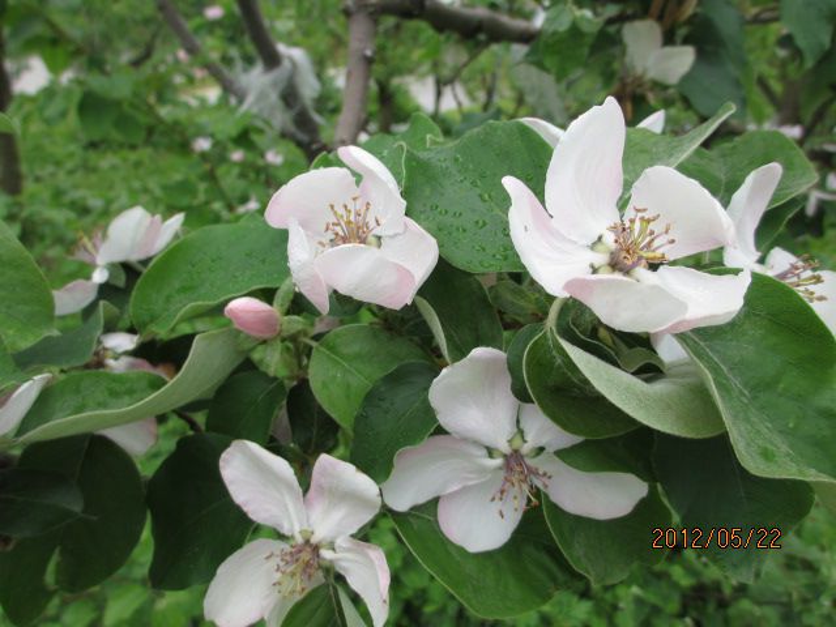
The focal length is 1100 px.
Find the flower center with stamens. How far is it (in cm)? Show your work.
Pixel: (638, 243)
Edge pixels: (608, 264), (669, 225)
Size in pixels = √((669 - 608)² + (264 - 225)²) = 72 px
True size ≈ 1.4 cm
Distance from the camera = focal length · true size / size in pixels = 1100 · 1.4 / 72 = 21.4 cm
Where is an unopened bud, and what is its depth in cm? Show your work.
Pixel: (252, 318)
Edge pixels: (227, 305), (277, 329)
Size in pixels = √((277 - 227)² + (329 - 305)²) = 55 px
True size ≈ 1.2 cm
Distance from the camera = focal length · true size / size in pixels = 1100 · 1.2 / 55 = 24.0 cm
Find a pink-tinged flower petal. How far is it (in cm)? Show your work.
Pixel: (587, 174)
Edge pixels: (574, 239), (608, 98)
Size in pixels = √((608 - 574)² + (239 - 98)²) = 145 px
True size ≈ 2.8 cm
Distance from the camera = focal length · true size / size in pixels = 1100 · 2.8 / 145 = 21.2 cm
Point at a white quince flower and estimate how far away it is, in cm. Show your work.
Pixel: (497, 460)
Edge pixels: (402, 450), (632, 504)
Size in pixels = √((632 - 402)² + (504 - 450)²) = 236 px
True size ≈ 4.9 cm
Distance from the camera = focal length · true size / size in pixels = 1100 · 4.9 / 236 = 22.8 cm
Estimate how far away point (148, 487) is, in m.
0.26
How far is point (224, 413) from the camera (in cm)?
24.9
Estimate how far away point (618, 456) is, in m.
0.22
